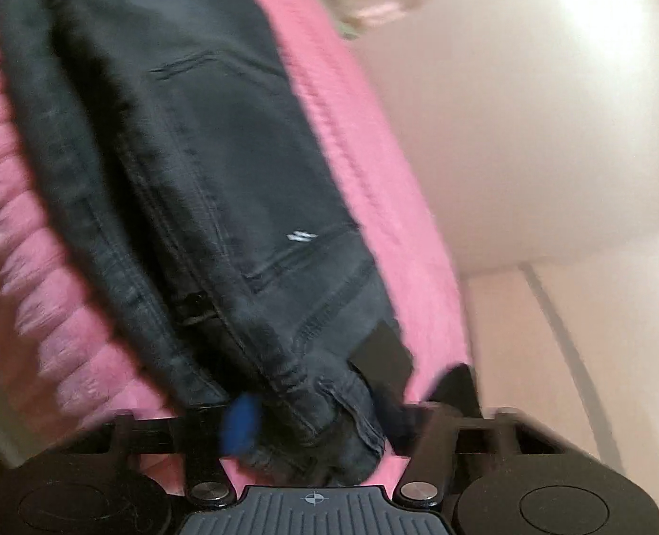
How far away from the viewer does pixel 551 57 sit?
99.5cm

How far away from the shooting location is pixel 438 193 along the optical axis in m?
1.361

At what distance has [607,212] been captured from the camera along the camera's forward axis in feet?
3.738

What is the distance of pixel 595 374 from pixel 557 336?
233 millimetres

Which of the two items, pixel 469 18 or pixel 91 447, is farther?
pixel 469 18

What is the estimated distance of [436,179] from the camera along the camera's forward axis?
4.403 ft

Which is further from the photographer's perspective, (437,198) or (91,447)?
(437,198)

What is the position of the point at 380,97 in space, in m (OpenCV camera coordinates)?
(0.202, -0.675, 1.273)

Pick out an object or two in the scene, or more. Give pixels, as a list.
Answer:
- bed cover [362,189]
- jeans [230,165]

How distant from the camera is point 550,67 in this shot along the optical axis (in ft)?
3.327

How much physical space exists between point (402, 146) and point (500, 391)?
3.154 feet

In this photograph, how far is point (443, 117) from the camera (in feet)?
4.064

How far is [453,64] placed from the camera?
1.142 metres

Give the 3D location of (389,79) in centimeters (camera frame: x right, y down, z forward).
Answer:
(23.8, -74.2, 123.2)

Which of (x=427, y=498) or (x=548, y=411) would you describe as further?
(x=548, y=411)

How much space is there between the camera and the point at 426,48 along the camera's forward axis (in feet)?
3.752

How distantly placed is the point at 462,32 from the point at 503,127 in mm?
411

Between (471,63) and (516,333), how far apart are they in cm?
101.5
